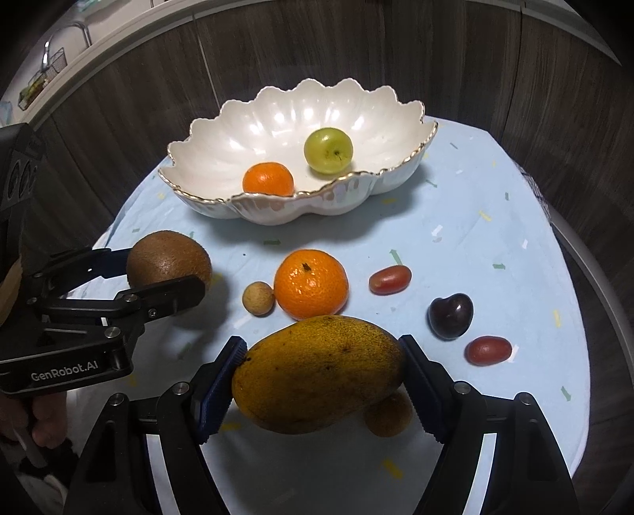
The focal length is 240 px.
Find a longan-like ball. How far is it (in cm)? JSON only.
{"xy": [258, 298], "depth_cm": 15.4}
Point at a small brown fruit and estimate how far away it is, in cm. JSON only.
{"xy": [386, 416], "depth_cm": 10.2}
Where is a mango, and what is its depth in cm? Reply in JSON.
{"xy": [317, 372], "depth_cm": 8.6}
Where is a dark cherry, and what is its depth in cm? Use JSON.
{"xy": [451, 316], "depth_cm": 12.7}
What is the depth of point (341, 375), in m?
0.086
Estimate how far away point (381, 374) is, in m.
0.090
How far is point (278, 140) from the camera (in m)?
0.295
